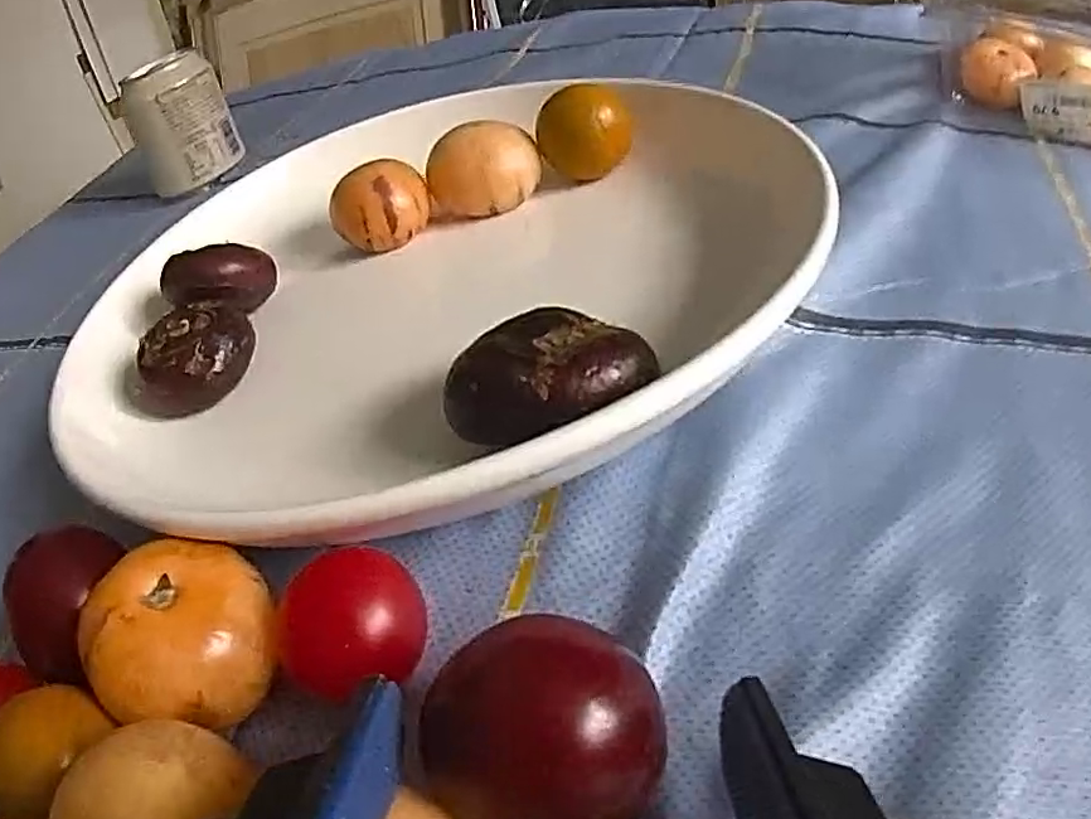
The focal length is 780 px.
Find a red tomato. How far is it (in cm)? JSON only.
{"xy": [350, 611], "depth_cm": 14.1}
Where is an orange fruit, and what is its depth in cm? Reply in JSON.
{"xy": [35, 736], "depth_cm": 12.3}
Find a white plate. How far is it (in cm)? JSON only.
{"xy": [707, 236], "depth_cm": 23.4}
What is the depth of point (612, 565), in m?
0.167
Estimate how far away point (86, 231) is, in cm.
42.7
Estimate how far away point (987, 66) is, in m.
0.286
